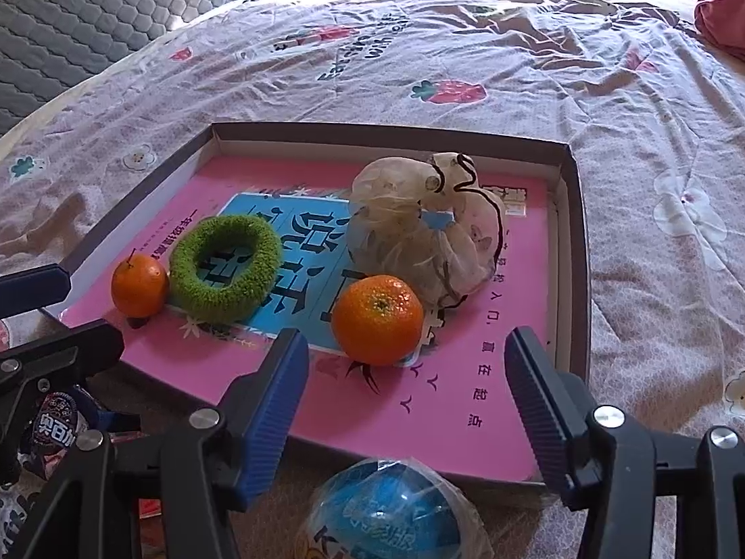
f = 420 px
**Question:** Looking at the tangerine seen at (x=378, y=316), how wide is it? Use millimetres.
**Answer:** Roughly 39 millimetres.

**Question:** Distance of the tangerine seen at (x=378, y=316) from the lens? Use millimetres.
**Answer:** Roughly 166 millimetres.

